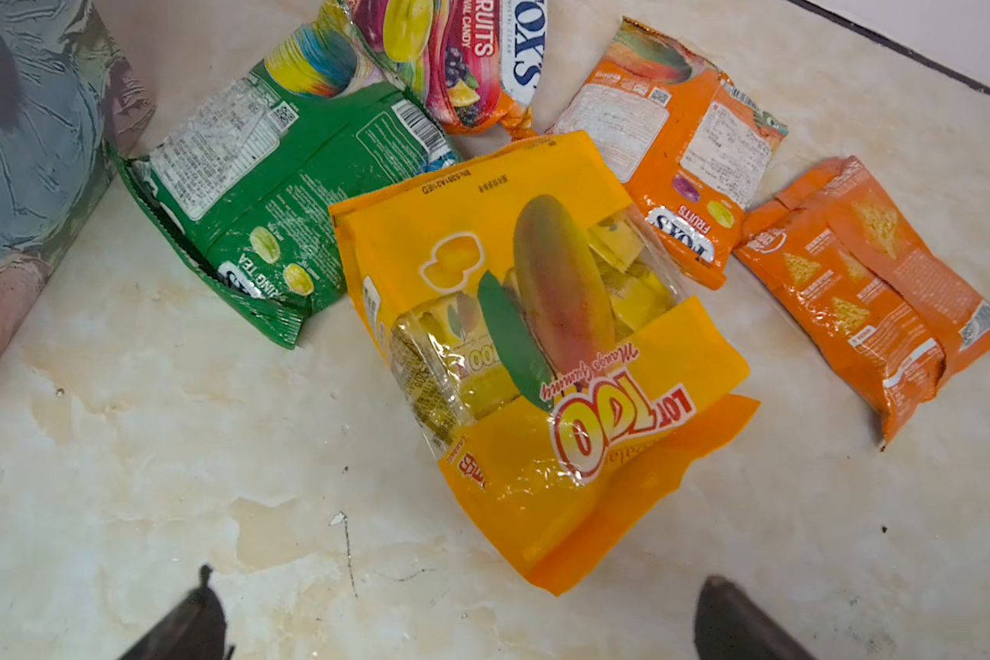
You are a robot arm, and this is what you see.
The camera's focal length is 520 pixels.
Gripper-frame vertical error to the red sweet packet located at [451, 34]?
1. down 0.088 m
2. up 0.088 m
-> 2
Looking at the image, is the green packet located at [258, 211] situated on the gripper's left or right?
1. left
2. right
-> 1
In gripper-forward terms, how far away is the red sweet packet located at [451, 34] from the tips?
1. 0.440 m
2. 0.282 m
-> 2
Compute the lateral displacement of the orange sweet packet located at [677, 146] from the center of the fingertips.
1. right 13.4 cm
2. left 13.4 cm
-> 1
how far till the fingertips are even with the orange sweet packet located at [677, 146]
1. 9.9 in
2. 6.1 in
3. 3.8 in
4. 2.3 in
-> 1
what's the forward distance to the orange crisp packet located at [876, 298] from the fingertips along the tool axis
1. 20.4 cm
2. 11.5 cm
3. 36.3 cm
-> 1
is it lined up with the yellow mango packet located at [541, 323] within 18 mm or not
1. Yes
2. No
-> 2
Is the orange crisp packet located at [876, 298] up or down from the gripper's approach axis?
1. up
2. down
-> 2
